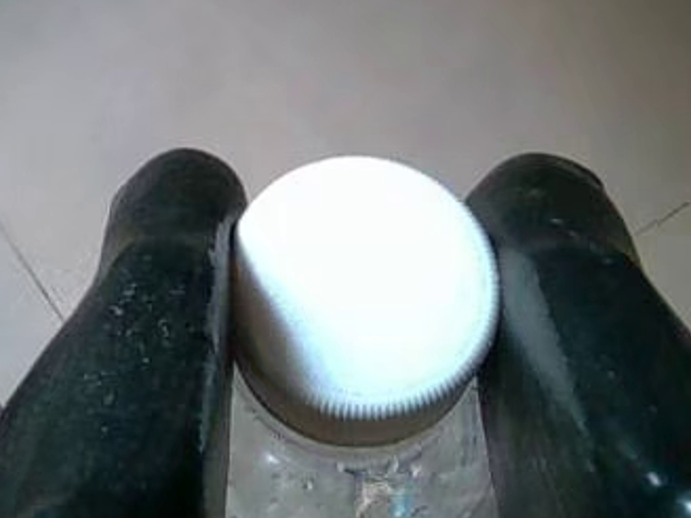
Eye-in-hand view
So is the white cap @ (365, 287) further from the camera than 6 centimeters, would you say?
yes

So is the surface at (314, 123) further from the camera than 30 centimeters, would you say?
yes

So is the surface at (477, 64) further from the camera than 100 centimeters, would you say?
no

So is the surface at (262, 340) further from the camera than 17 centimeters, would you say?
no

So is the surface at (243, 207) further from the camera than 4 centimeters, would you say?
yes

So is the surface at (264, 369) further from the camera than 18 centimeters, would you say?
no

